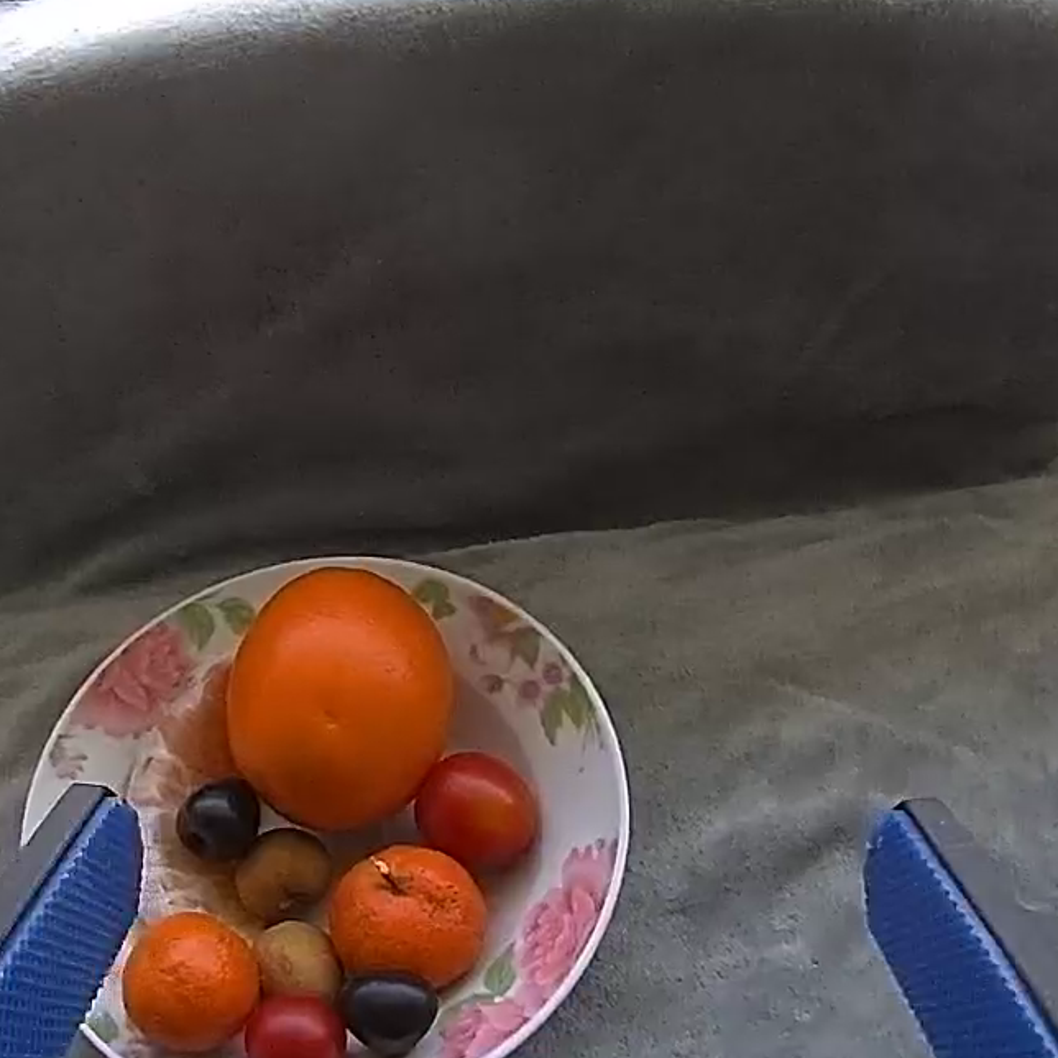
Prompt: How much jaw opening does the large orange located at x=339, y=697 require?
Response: about 6.3 cm

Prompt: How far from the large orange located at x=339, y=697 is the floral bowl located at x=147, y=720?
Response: about 8.9 cm

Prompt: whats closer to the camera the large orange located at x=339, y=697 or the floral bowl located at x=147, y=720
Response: the large orange

